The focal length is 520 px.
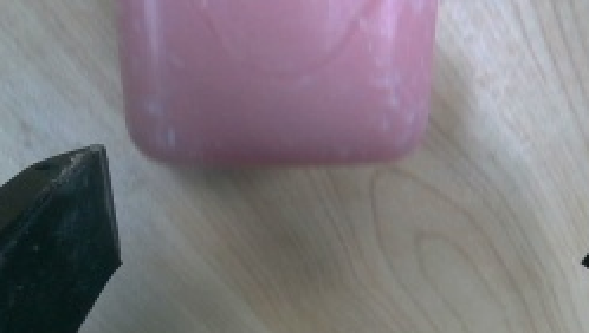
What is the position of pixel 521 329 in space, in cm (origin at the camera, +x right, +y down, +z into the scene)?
(6.2, 4.4, 13.7)

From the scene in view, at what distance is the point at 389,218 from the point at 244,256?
1.40 inches

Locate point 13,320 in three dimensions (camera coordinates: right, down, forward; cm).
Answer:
(-3.3, 1.8, 6.4)

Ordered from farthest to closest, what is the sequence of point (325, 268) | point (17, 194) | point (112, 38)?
1. point (325, 268)
2. point (112, 38)
3. point (17, 194)

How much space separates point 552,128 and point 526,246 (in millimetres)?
31

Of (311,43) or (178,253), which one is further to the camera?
(178,253)

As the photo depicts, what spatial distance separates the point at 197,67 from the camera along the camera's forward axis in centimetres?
7.8

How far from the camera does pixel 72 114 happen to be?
0.361 feet

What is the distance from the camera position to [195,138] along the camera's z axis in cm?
8.2

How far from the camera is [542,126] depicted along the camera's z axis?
0.117m

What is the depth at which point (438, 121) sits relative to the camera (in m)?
0.115

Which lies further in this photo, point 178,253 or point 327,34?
point 178,253

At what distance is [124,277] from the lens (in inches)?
4.92

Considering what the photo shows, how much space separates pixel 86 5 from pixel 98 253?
0.165 ft

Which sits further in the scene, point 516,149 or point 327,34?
point 516,149

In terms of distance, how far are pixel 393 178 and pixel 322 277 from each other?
3.1cm

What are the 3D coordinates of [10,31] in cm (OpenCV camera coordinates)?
(-5.6, -2.7, 10.4)

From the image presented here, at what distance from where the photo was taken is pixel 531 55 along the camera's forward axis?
111 millimetres

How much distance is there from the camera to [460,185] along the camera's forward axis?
121 millimetres

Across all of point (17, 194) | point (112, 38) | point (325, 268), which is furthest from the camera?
point (325, 268)

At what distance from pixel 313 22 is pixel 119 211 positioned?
2.68 inches

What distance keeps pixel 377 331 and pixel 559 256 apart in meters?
0.051

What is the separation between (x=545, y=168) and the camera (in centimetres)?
12.1
